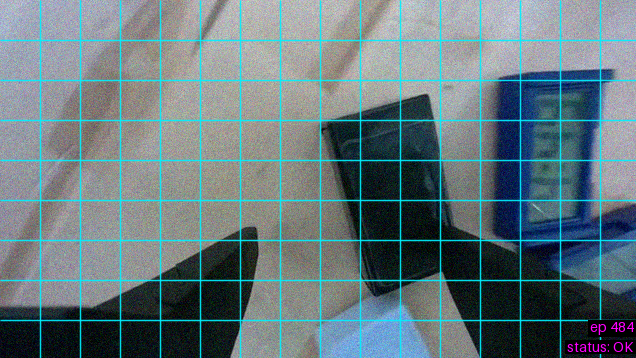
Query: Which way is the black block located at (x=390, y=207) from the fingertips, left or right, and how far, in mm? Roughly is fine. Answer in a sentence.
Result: The lateral move that lines the hand up with the black block located at (x=390, y=207) is 11 mm right.
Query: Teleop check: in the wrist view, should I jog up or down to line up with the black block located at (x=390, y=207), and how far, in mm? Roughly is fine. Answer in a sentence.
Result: Viewed through the wrist-mounted camera, the black block located at (x=390, y=207) is displaced vertically from the gripper's boresight by 15 mm up.
